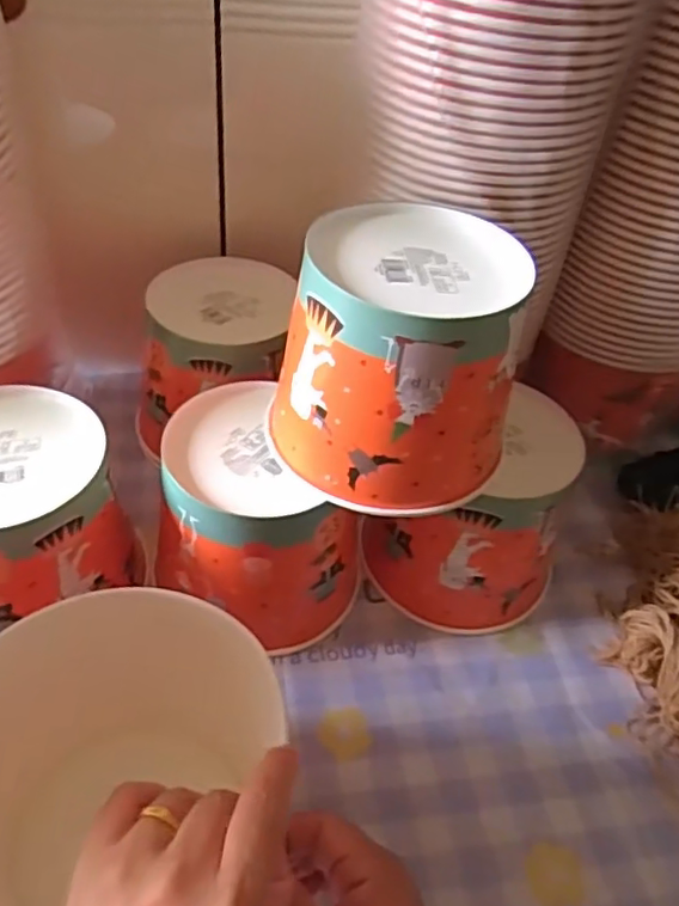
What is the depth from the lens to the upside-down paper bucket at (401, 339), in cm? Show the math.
Edges: (434, 205), (373, 515)
Real span across the line of sight ≈ 20.0 cm
Span in pixels = √((434 − 373)² + (515 − 205)²) = 316 px
Focal length ≈ 710 px
Depth = focal length × real span ÷ span in pixels = 710 × 20.0 ÷ 316 = 44.9 cm
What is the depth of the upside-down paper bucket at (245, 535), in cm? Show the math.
Edges: (272, 381), (272, 655)
Real span across the line of sight ≈ 19.9 cm
Span in pixels = 655 − 381 = 274 px
Depth = focal length × real span ÷ span in pixels = 710 × 19.9 ÷ 274 = 51.6 cm
